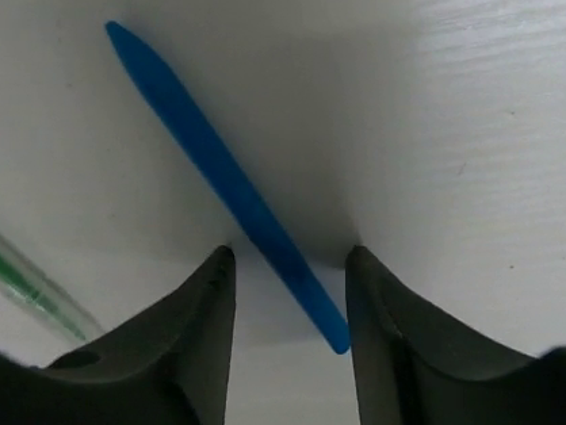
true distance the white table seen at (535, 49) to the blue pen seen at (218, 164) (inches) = 2.9
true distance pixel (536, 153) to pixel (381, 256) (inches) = 1.9
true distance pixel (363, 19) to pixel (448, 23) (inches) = 0.7
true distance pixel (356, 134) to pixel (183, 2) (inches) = 1.9
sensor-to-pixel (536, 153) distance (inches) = 4.8
